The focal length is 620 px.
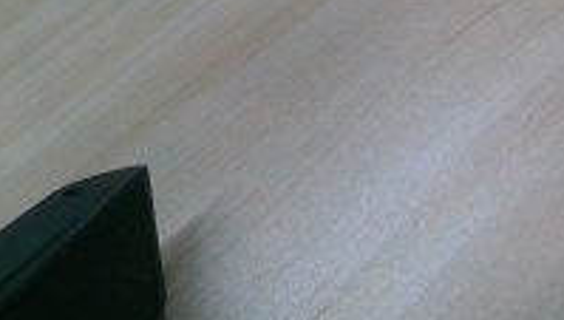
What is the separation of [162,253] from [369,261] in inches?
1.76

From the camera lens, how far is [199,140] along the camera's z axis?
0.15 m

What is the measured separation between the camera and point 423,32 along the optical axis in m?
0.16

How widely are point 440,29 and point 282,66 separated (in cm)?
4.2

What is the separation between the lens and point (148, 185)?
3.87 inches

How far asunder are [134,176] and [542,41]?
10.9 centimetres

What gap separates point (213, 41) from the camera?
0.17 meters

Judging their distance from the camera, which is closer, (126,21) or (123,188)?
(123,188)

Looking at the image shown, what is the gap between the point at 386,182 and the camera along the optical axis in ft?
0.45

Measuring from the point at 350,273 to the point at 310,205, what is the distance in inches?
0.73

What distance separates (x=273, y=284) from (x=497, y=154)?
0.06 metres

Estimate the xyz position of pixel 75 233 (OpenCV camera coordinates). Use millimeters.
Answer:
(-24, 9, 78)

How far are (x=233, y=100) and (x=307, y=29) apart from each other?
0.092ft

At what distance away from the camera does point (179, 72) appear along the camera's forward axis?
0.537ft

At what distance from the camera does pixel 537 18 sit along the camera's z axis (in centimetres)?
15.3

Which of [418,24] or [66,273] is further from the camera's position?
[418,24]

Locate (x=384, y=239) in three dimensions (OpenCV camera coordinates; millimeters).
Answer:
(22, 17, 131)

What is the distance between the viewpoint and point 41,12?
0.18 m

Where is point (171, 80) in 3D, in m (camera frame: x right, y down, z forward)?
(-0.027, -0.020, 0.163)

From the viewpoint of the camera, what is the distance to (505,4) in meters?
0.16
